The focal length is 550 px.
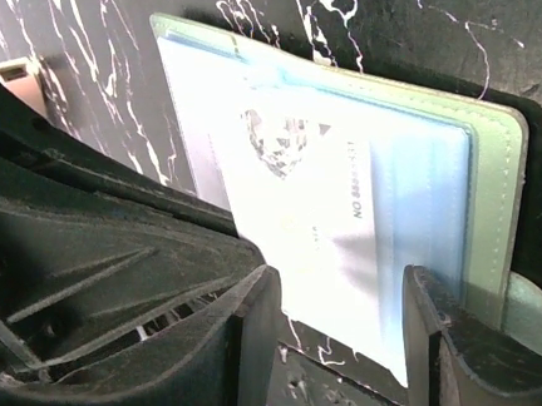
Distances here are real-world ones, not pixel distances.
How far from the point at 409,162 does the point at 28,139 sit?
0.387ft

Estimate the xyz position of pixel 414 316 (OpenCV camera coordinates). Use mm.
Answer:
(31, 24, 113)

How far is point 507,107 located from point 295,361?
0.187m

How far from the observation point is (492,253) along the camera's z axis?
0.120 metres

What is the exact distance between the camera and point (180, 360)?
8.4cm

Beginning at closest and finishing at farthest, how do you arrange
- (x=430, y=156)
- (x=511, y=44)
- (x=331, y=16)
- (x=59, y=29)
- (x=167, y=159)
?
(x=511, y=44) → (x=430, y=156) → (x=331, y=16) → (x=167, y=159) → (x=59, y=29)

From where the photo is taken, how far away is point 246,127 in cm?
17.9

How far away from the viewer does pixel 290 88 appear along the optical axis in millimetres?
156

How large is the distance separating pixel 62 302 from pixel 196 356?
124mm

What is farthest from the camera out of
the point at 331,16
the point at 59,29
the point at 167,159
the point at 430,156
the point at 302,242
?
the point at 59,29

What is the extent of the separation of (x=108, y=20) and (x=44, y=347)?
159 millimetres

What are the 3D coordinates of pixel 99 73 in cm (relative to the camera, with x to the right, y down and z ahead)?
(-9.1, -7.1, 31.8)

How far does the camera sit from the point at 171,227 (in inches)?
7.02

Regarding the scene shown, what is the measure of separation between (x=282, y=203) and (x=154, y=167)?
146 millimetres

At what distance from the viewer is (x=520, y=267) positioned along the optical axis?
122 millimetres

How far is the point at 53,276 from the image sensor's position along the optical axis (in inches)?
7.40

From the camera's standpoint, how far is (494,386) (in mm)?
58

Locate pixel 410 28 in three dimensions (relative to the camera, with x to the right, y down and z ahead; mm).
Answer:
(32, -41, 123)

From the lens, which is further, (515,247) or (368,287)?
(368,287)

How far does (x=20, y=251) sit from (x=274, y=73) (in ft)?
0.314

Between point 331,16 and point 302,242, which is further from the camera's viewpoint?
point 302,242

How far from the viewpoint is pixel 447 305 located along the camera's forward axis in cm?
10.5

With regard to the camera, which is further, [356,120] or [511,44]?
[356,120]
